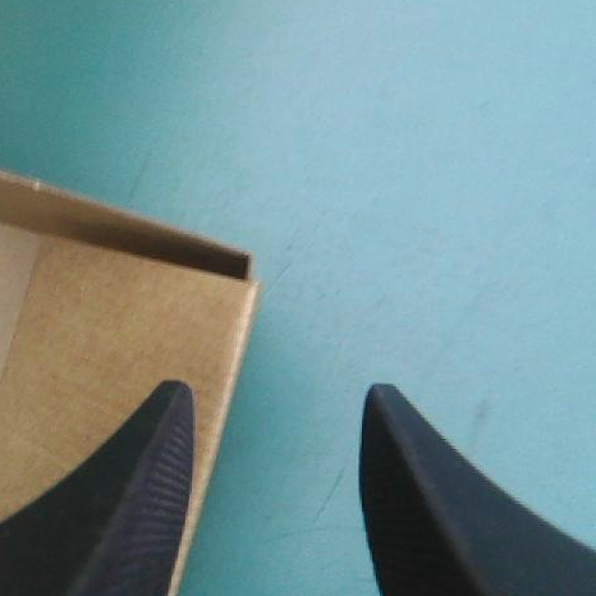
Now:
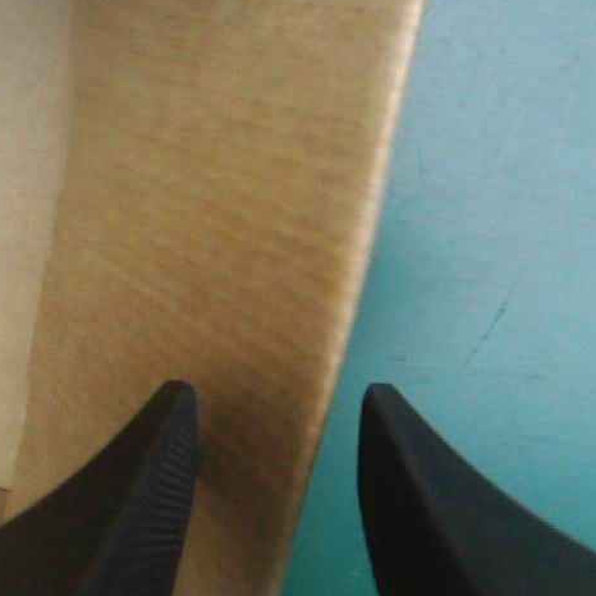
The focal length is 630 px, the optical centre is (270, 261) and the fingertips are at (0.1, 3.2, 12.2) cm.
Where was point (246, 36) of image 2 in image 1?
[155, 304]
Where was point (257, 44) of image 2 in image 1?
[162, 310]
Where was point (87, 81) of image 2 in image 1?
[39, 314]
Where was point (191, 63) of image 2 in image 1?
[119, 314]
